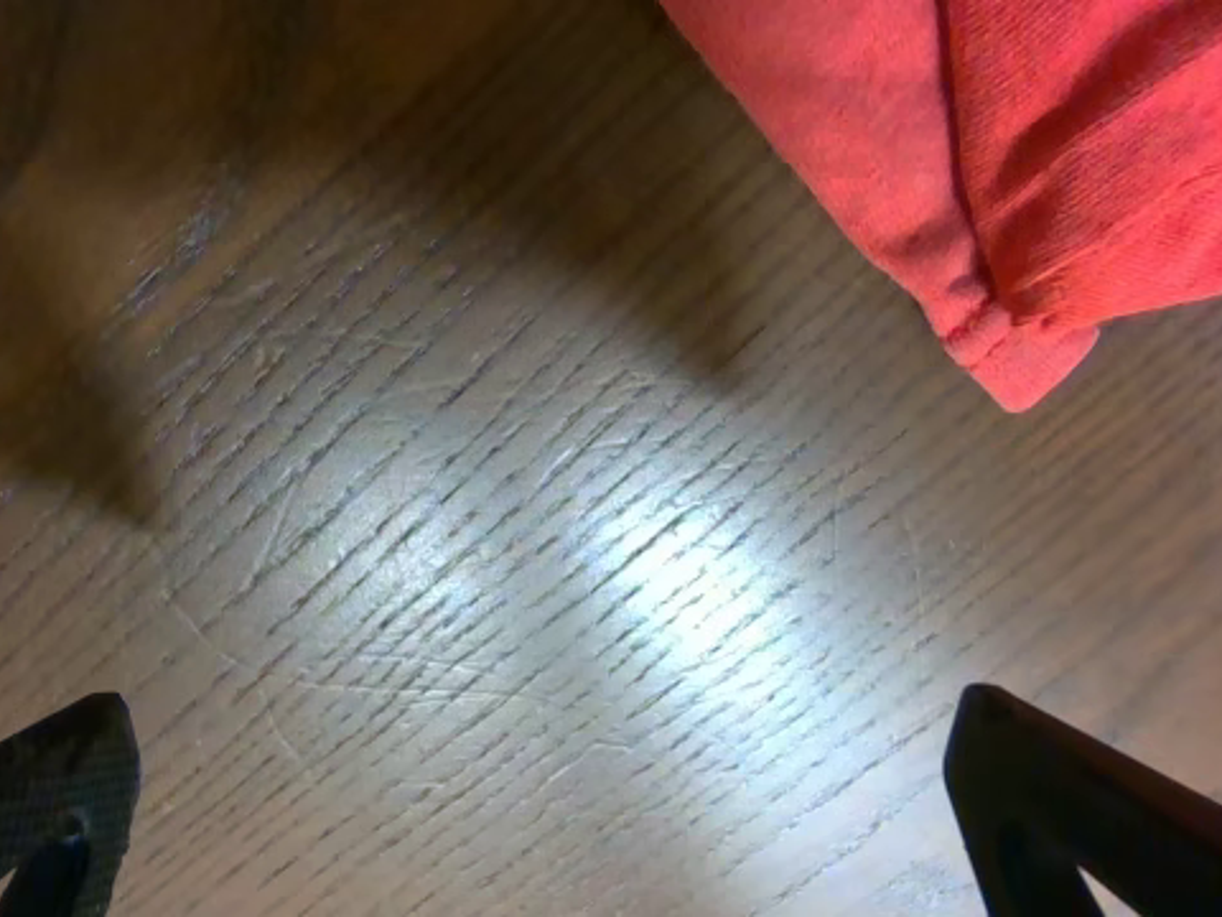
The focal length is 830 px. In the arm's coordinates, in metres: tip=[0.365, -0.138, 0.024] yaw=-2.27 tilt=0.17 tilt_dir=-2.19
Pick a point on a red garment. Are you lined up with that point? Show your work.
Red garment: pixel (1055, 154)
Where the gripper would land: (495, 590)
Gap right in the image ~ 0.064 m
Gap up in the image ~ 0.065 m
Image right, in the arm's axes = (cos(yaw), sin(yaw)) = (cos(-2.27), sin(-2.27)) = (-0.644, -0.765)
Image up, in the arm's axes = (-sin(yaw), cos(yaw)) = (0.765, -0.644)
Move = gap right * image right + gap up * image up = 0.064 * (-0.644, -0.765) + 0.065 * (0.765, -0.644) = (0.009, -0.091) m
New position = tip + move = (0.365, -0.138) + (0.009, -0.091) = (0.374, -0.229) m
Distance to move = sqrt(0.009**2 + (-0.091)**2) = 0.091 m
Lined up (within 0.02 m)? 0.091 >= 0.02, so no
